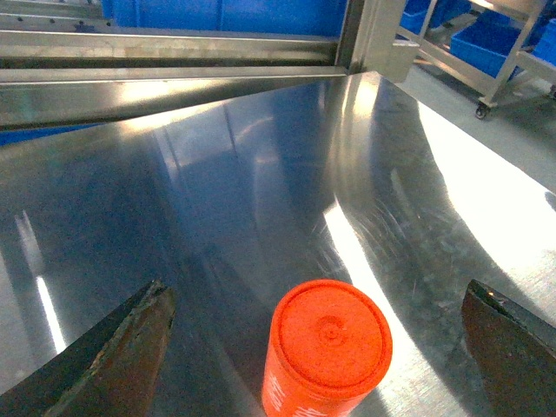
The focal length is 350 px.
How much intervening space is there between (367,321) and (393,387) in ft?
0.31

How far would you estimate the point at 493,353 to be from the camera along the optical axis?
0.284ft

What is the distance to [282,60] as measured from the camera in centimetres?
49.2

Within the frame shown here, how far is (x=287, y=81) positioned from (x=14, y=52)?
30.7cm

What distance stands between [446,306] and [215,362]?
169mm

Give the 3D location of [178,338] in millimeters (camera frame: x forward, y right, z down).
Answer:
(213, -65, 75)

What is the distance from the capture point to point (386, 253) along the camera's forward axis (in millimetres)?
284

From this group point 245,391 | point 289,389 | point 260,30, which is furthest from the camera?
point 260,30

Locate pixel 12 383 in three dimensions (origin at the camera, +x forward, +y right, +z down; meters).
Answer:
(0.192, -0.151, 0.094)

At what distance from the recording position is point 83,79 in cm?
35.8

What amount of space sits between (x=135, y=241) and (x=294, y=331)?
0.18m

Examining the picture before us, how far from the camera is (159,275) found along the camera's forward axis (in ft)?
0.81

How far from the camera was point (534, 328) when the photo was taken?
76 millimetres

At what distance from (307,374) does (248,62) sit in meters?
0.43

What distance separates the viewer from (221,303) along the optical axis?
235 mm

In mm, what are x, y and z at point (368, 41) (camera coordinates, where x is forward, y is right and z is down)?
(497, 120, -250)

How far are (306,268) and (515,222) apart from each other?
0.704 ft

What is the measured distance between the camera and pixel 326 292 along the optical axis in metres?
0.15

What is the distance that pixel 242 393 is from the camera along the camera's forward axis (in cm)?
19.5

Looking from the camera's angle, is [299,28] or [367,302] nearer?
[367,302]

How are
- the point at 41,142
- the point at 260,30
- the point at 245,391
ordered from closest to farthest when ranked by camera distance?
1. the point at 245,391
2. the point at 41,142
3. the point at 260,30

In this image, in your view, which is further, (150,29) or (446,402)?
(150,29)

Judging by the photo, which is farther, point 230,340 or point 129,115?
point 129,115
